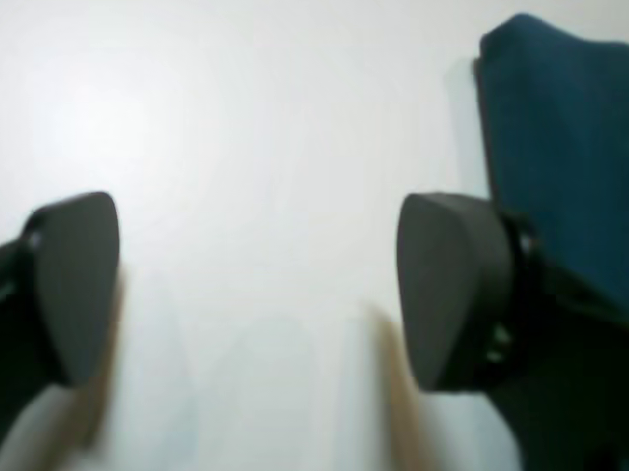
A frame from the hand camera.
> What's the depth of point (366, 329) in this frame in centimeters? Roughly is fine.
14 cm.
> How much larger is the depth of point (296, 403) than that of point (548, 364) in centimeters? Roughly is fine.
6 cm.
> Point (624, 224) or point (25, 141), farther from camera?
Point (624, 224).
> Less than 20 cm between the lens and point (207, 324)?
Yes.
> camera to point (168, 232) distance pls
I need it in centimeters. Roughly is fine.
13 cm.
